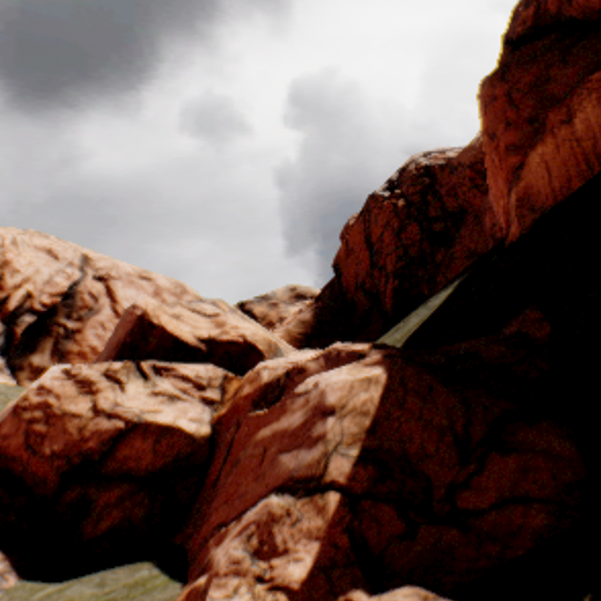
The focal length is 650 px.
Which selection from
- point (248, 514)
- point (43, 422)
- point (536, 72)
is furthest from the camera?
point (536, 72)

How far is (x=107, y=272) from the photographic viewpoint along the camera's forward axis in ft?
226

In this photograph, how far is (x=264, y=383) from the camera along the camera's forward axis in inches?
670

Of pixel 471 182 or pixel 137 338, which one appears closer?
pixel 137 338

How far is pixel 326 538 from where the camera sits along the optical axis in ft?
35.7

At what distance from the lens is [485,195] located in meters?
37.5

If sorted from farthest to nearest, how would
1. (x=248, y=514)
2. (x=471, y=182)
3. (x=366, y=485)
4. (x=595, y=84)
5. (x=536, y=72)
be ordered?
(x=471, y=182) > (x=536, y=72) > (x=595, y=84) > (x=248, y=514) > (x=366, y=485)

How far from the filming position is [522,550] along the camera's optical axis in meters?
9.60

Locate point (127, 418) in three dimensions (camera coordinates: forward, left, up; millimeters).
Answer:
(17181, 4250, -2716)

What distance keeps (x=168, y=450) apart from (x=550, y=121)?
14745mm

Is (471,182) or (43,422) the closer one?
(43,422)

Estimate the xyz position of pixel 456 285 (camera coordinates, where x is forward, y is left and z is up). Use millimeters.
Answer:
(29166, -6901, 843)

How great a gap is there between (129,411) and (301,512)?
7360 millimetres

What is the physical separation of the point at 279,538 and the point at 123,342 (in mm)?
11003

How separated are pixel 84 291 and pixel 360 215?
32.7 meters

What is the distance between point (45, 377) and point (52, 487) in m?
3.14

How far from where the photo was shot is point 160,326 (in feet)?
69.3

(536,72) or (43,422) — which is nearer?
(43,422)

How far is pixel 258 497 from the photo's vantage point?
12.7 meters

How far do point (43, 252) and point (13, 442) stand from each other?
49807 millimetres

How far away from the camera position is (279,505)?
11860 mm

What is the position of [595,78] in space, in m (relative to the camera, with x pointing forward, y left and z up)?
(18.76, -8.99, 6.73)

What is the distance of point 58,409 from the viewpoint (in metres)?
17.6
